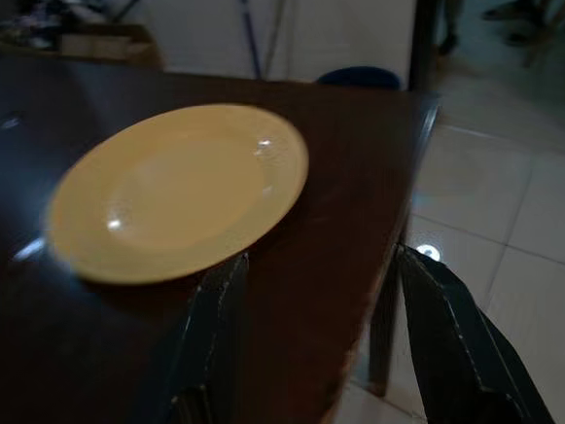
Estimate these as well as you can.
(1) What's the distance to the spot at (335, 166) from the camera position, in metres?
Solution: Close to 0.340 m.
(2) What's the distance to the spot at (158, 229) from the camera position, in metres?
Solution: Close to 0.328 m.
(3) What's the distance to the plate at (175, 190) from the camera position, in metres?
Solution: Close to 0.356 m.
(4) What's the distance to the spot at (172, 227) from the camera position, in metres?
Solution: Close to 0.328 m.
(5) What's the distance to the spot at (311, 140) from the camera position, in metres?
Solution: Close to 0.369 m.
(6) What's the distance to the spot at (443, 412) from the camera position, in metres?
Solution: Close to 0.075 m.
